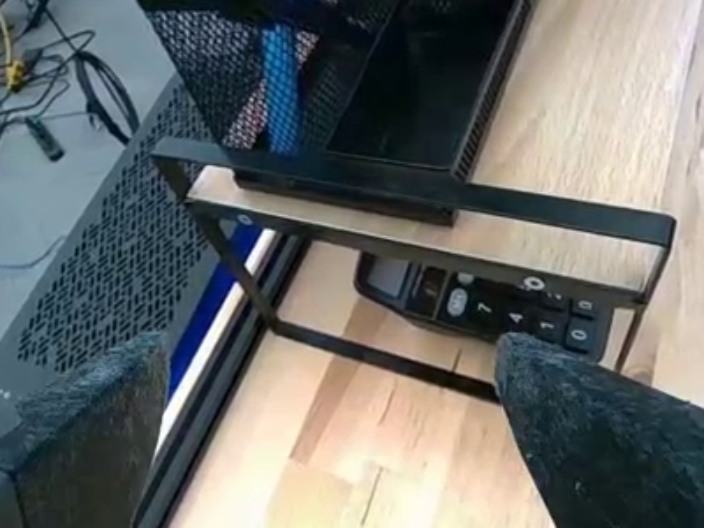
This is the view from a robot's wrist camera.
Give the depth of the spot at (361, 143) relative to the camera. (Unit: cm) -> 24.8 centimetres
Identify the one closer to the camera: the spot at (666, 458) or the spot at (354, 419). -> The spot at (666, 458)
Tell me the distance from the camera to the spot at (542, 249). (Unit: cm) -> 21.4 centimetres
